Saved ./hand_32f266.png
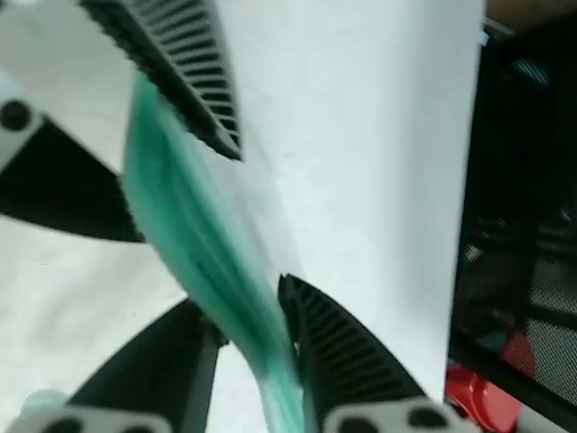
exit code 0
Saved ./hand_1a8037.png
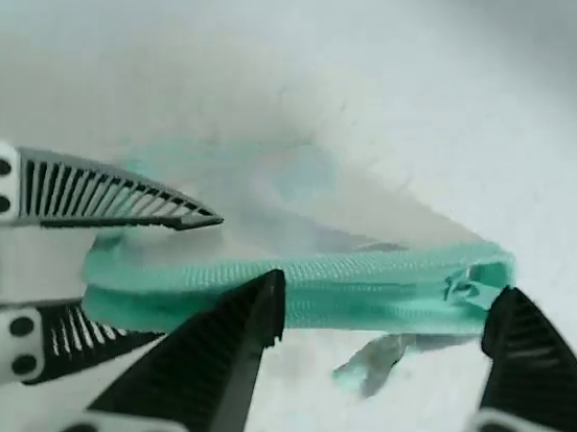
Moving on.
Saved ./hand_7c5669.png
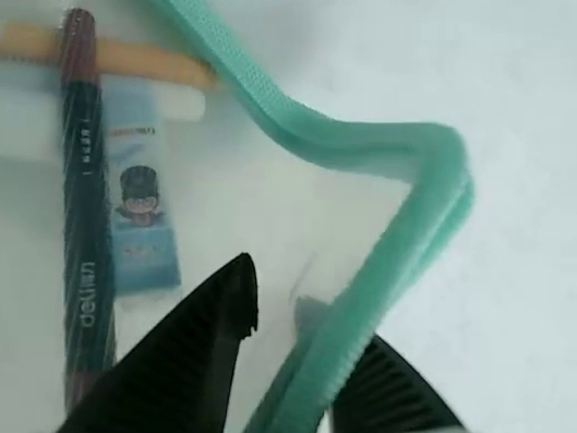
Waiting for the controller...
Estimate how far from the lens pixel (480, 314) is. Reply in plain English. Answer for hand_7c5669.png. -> Looks like 22.6 centimetres.
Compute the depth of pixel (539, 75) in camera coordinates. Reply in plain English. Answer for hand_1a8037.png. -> It's 35.6 centimetres away.
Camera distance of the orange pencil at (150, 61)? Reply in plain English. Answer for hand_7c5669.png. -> It's about 14.7 centimetres away.
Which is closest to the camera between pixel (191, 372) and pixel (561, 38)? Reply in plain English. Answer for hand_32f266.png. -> That would be pixel (191, 372).
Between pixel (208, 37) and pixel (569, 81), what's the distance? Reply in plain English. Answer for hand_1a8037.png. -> About 27.7 centimetres, straight-line.
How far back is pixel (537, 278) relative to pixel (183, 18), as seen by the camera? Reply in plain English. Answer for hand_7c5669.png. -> 8.0 centimetres more distance.
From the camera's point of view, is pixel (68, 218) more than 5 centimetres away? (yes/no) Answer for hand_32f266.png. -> Yes
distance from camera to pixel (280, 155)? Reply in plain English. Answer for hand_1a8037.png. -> Maybe 33.0 centimetres.
